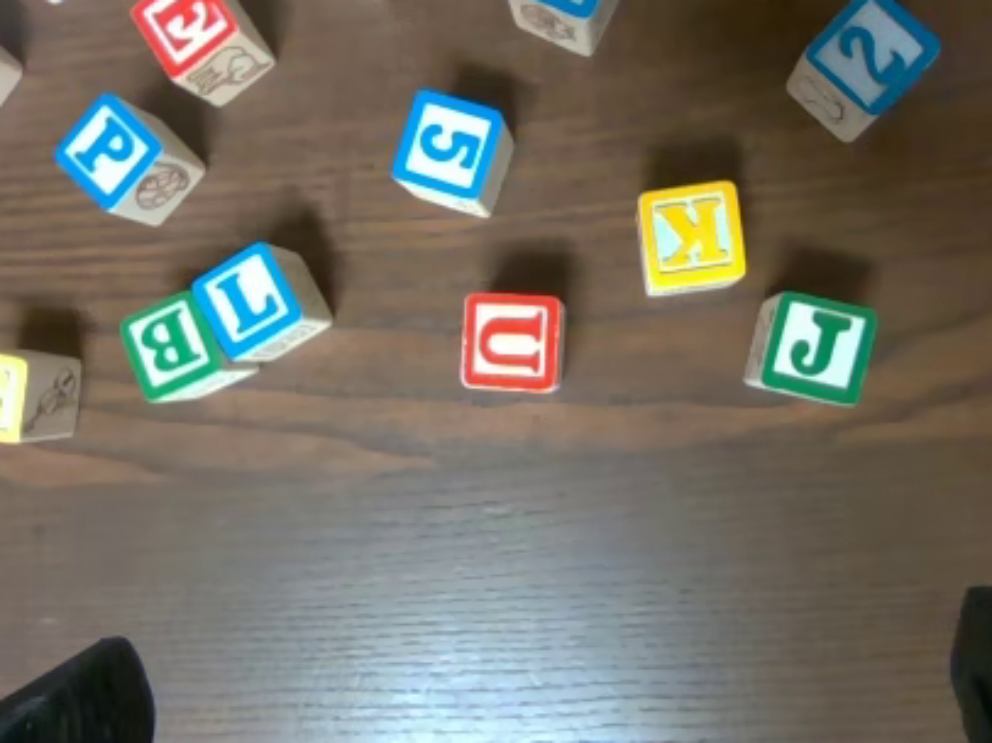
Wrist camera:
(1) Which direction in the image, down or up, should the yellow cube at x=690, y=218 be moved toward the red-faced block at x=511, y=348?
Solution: Down
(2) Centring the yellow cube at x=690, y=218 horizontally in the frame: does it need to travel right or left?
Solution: Left
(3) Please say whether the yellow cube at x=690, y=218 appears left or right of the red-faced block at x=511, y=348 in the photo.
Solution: Right
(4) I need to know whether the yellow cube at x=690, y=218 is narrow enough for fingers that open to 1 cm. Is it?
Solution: No
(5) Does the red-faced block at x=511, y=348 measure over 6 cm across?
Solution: No
